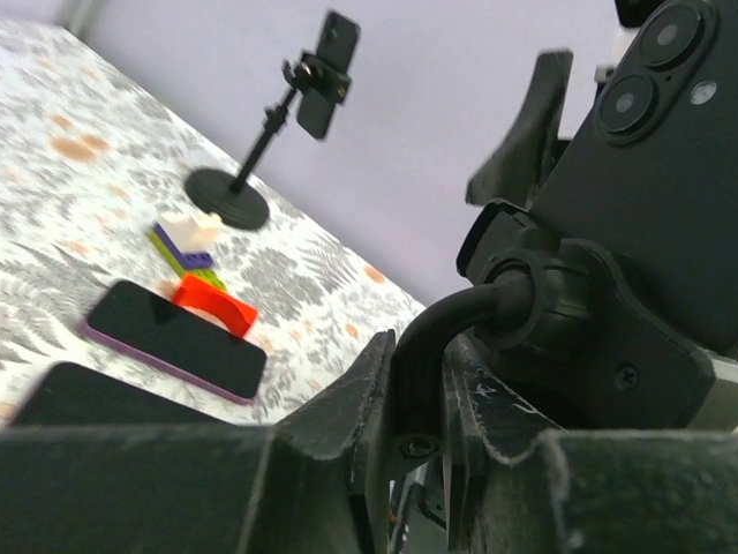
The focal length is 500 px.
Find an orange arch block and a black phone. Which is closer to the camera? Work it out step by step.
Orange arch block: at (196, 294), depth ≈ 46.0 cm
Black phone: at (341, 31), depth ≈ 58.6 cm
Depths: 46.0 < 58.6
Answer: orange arch block
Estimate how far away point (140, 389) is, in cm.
36.0
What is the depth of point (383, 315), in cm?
70.4
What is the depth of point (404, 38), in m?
0.70
